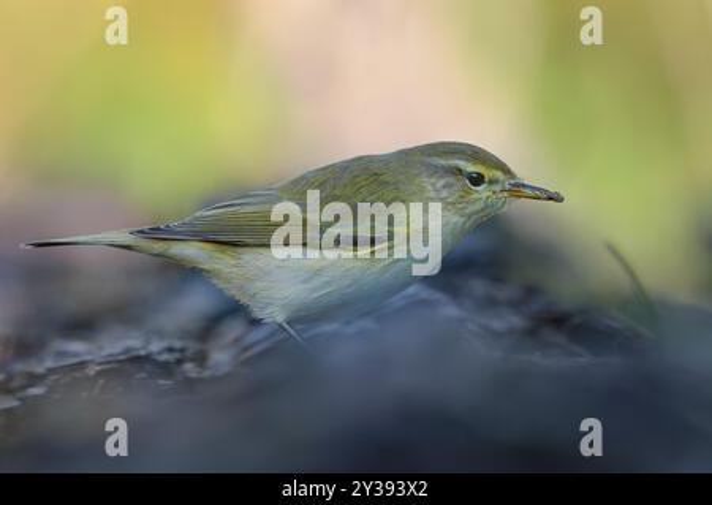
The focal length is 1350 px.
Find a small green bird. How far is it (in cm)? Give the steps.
Pixel: (318, 276)
Opposite edges: (29, 243), (560, 195)
Span in the image = √((560 − 29)² + (243 − 195)²) = 533 px
True span ≈ 11.3 cm
Distance from the camera = focal length × true span / span in the image = 1350 × 11.3 / 533 = 28.6 cm
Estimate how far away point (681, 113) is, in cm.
28.5
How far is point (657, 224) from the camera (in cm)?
27.5
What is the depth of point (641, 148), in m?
0.28
